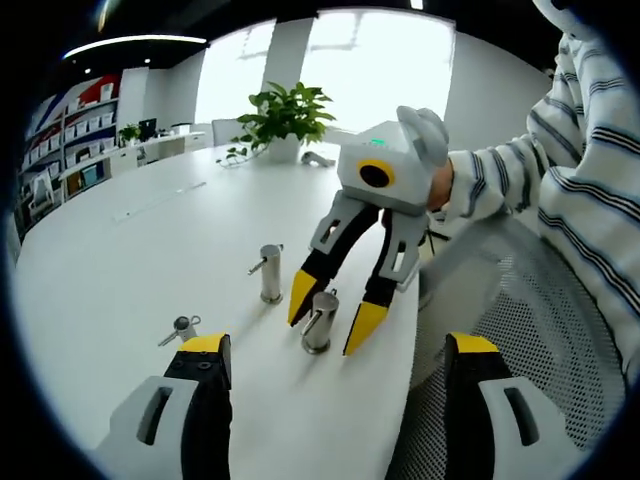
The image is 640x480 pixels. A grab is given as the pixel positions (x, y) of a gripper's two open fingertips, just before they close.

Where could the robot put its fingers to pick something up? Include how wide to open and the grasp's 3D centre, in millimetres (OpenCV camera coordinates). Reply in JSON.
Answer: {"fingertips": [[304, 314], [336, 337]], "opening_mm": 35, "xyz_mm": [-12, 66, 166]}

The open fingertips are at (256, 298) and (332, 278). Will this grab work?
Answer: No

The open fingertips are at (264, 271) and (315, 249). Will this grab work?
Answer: No

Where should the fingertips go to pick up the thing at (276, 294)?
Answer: [[228, 286], [301, 267]]

